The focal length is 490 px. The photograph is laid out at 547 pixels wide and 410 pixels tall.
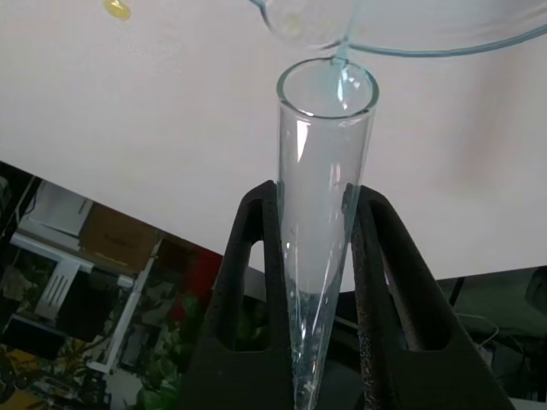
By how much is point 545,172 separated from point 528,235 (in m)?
0.063

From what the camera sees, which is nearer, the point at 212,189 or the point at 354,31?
the point at 354,31

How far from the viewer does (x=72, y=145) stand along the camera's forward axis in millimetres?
345

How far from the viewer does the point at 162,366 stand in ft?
7.534

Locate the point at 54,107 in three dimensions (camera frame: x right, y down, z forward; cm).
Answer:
(-13.1, -5.8, 29.6)

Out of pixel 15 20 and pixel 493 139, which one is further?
pixel 15 20

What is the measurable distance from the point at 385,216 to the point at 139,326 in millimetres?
2912

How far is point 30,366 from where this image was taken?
98.08 inches

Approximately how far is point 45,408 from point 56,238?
2.962ft

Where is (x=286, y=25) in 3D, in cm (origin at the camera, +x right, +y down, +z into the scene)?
(0.3, -4.1, 11.2)

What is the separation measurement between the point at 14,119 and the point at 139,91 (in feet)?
0.452

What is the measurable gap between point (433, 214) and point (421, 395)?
0.205m

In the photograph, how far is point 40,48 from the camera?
0.238m

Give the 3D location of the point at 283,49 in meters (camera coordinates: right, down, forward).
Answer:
(0.004, -0.057, 0.184)

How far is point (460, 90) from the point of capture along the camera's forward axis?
0.174 meters

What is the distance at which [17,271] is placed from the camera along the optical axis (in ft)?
8.450

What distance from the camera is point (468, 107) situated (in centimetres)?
18.1

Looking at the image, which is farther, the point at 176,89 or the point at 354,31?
the point at 176,89

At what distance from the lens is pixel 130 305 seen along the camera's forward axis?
8.972 feet

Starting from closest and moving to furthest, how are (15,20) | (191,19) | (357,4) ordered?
1. (357,4)
2. (191,19)
3. (15,20)

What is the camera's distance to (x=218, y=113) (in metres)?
0.243

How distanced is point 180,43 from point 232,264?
0.127 m

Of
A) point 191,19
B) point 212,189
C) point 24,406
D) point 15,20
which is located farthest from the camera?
point 24,406
